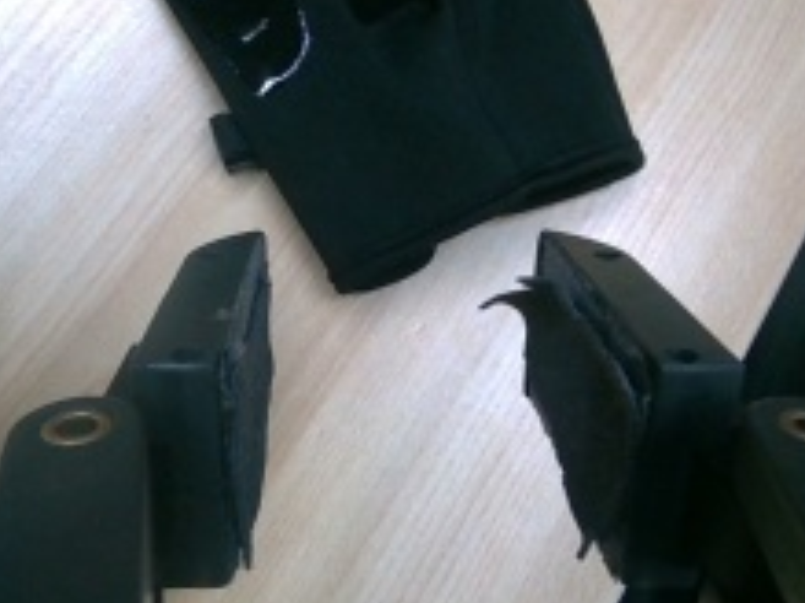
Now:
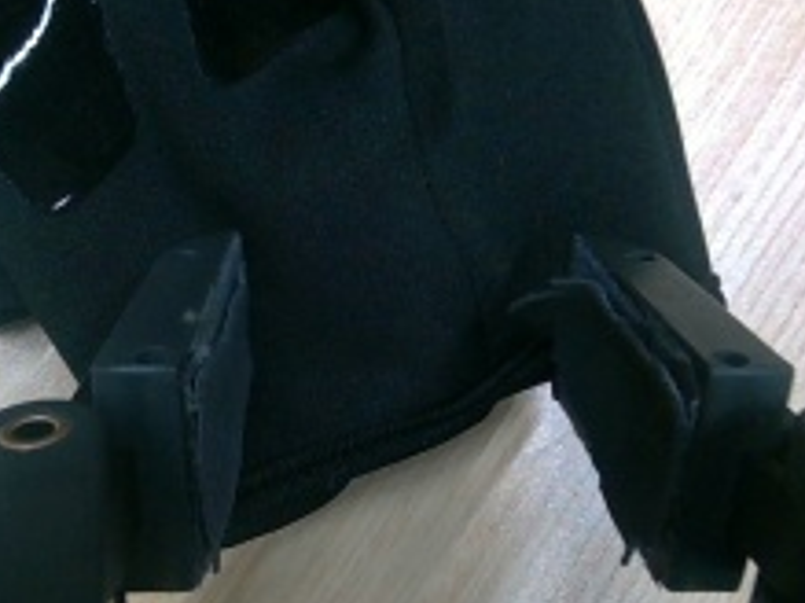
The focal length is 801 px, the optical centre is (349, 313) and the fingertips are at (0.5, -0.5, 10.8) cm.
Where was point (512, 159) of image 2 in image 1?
[526, 76]
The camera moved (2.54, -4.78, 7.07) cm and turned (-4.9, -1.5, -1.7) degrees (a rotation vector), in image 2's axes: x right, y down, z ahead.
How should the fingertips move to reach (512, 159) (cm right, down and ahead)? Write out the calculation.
Match in image 1: (526, 76)
Lens distortion: small
Without the rotation = (526, 76) rotated by (4.9, 1.5, 1.7) degrees = (562, 4)
Parallax in y = 4 − 159 = -155 px
Pixels from centre = 4 − 313 = -309 px
Depth = (focal length × move down − pixels from centre × move ahead) ÷ parallax = (801 × (-4.78) − (-309) × 7.07) ÷ (-155) = (-3828.78 − (-2184.63)) ÷ (-155) = -1644.15 ÷ (-155) = 10.6 cm
Right of the camera = (x − centre x) × depth ÷ focal length = (512 − 349) × 10.6 ÷ 801 = 2.2 cm
Down from the camera = (y − centre y) × depth ÷ focal length = (159 − 313) × 10.6 ÷ 801 = -2.0 cm
From the fingertips = (right, down, depth) − fingertips = (2.2, -2.0, 10.6) − (0.5, -0.5, 10.8) = (1.7, -1.5, -0.2) cm
If I closed now, would that point be between the fingertips? maybe
